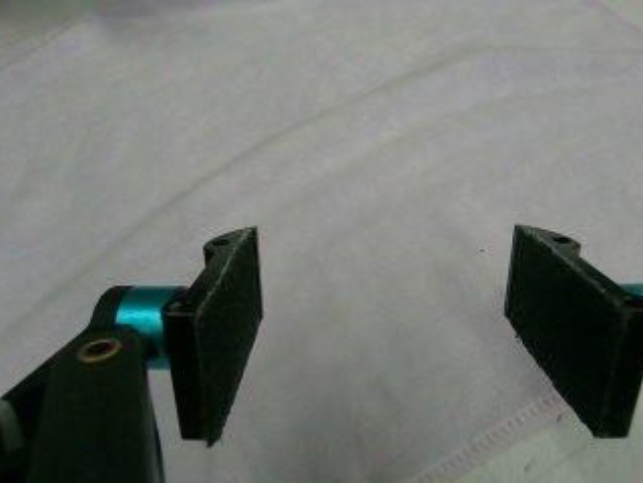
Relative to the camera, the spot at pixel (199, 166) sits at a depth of 21.5 cm.
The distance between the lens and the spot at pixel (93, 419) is 5.4 cm.
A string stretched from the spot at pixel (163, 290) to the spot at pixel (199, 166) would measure 14.3 cm.
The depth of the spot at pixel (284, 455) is 13.8 cm.
